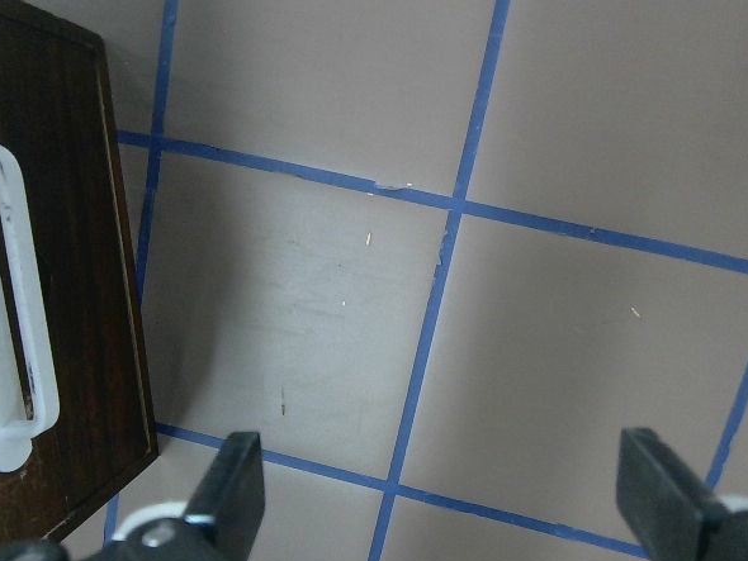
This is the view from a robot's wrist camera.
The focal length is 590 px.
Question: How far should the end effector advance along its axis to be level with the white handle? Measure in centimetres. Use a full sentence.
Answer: Moving straight along its axis, the tool tip reaches the level of the white handle after 15.2 centimeters.

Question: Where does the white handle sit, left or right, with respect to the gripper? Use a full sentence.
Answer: In the photo, the white handle is found to the left of the gripper.

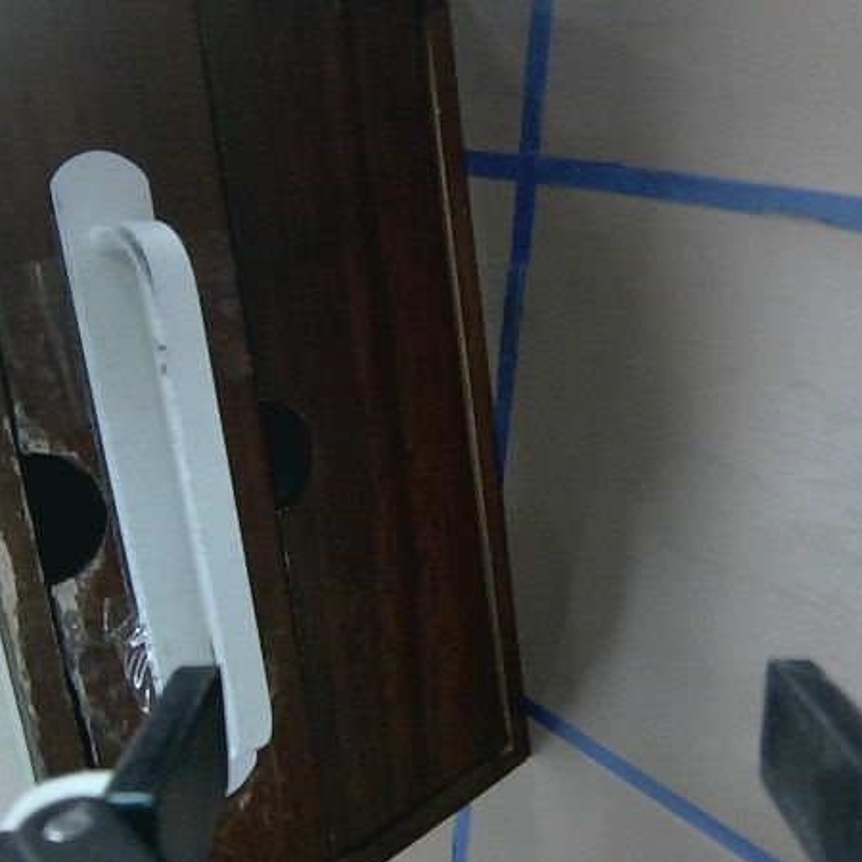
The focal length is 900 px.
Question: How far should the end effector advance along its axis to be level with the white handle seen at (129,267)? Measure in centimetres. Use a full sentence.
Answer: Moving straight along its axis, the tool tip reaches the level of the white handle after 10.6 centimeters.

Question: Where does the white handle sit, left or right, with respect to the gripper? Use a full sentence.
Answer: In the photo, the white handle is found to the left of the gripper.

